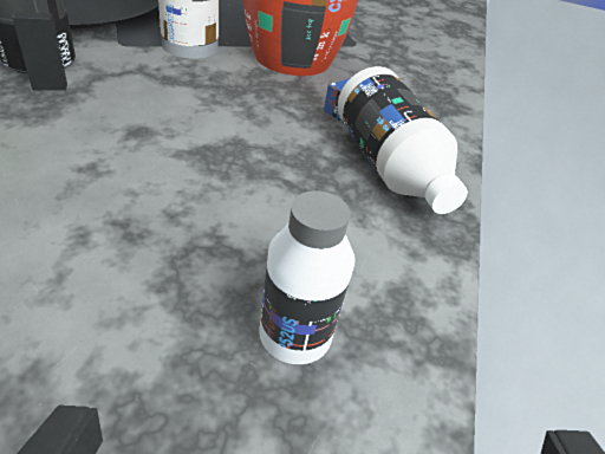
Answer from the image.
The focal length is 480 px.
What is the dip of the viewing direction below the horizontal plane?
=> 42 deg
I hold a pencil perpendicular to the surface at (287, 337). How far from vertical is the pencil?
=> 90 deg
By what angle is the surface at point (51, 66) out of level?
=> 90 deg
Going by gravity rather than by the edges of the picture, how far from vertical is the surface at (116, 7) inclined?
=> 90 deg
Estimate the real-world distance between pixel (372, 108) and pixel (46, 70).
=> 32 cm
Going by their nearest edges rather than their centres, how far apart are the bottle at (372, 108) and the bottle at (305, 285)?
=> 13 cm
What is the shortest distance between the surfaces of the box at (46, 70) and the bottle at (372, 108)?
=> 28 cm
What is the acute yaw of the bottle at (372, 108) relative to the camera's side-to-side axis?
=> 72 deg
